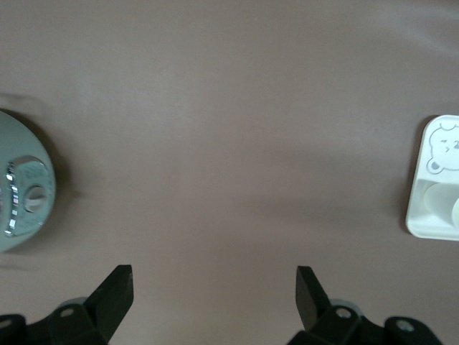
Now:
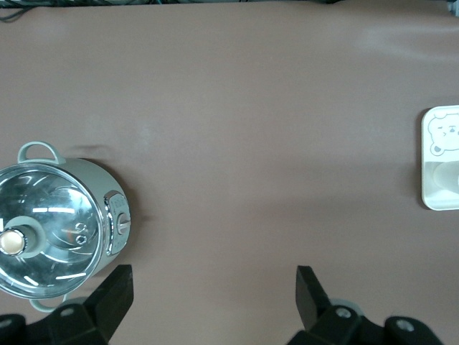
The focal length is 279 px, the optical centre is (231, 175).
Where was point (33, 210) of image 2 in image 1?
out of view
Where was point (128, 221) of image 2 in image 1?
[46, 197]
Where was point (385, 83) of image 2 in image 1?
[390, 75]
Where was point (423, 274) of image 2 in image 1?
[389, 305]
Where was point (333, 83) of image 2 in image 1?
[326, 64]
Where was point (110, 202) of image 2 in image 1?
[18, 170]
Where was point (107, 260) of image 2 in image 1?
[8, 241]
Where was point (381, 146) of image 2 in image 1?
[371, 152]
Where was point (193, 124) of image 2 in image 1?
[147, 89]
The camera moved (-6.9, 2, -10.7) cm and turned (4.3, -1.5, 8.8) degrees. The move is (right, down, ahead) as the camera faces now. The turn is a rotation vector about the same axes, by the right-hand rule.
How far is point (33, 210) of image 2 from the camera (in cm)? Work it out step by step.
In image 1: out of view, so can't triangulate
Depth by eye: about 54.1 cm
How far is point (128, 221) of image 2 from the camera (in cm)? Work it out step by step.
In image 1: (46, 197)
Lens distortion: small
Corrected for the turn = (46, 197) rotated by (-4.3, 1.5, -8.8) degrees = (61, 245)
Parallax in x = 61 - 128 = -67 px
Pixels from centre = 61 - 231 = -170 px
Depth = (focal length * move right - pixels from centre * move ahead) / parallax = (279 * (-6.9) - (-170) * (-10.7)) / (-67) = (-1925.1 - 1819) / (-67) = -3744.1 / (-67) = 55.9 cm
